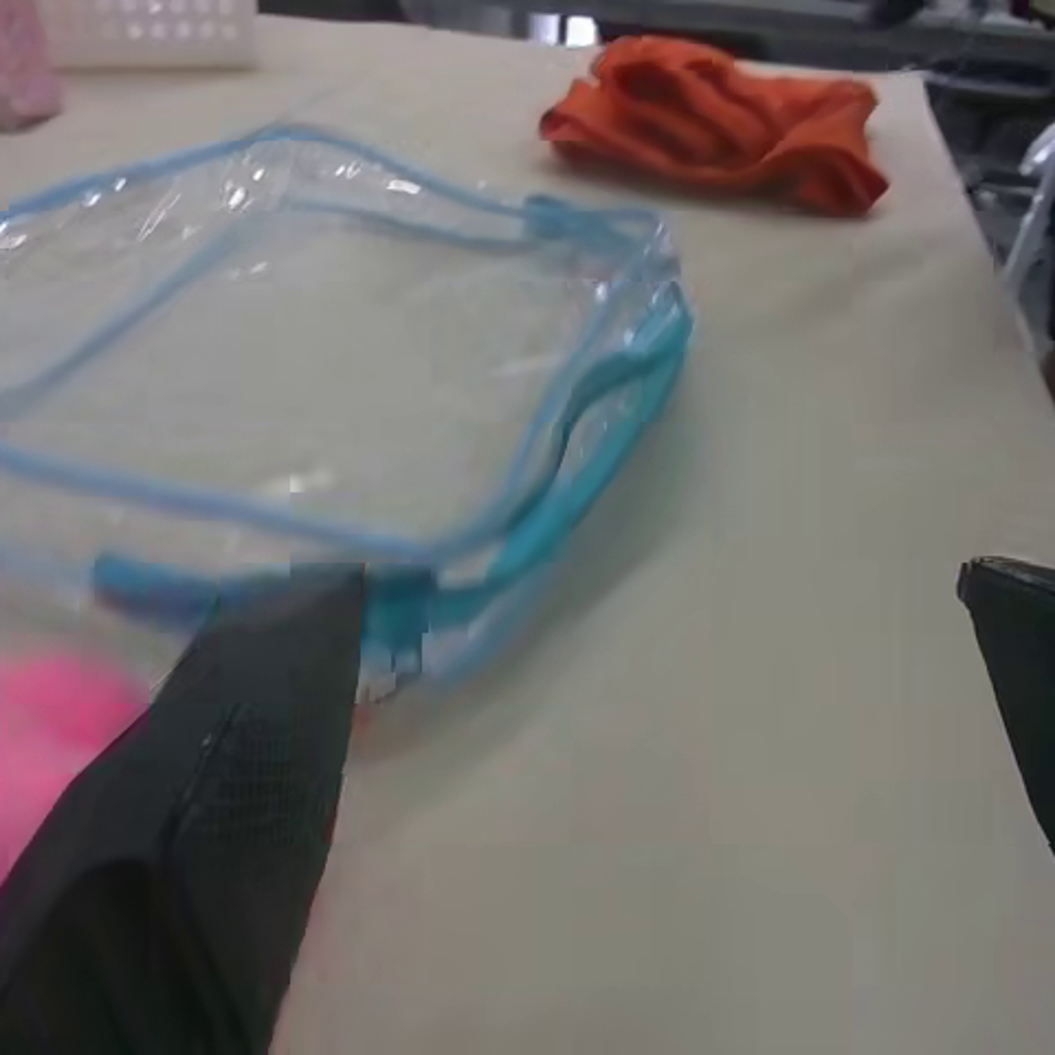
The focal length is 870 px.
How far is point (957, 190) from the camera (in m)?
0.485
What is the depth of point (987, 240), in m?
0.461
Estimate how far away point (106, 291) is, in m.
0.292
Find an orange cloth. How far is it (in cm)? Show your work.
Position in the image: (671, 110)
Edges: (572, 89), (869, 152)
Span in pixels = √((869 - 572)² + (152 - 89)²) = 304 px
Physical span ≈ 16.0 cm
Depth = focal length × physical span / span in pixels = 870 × 16.0 / 304 = 45.8 cm
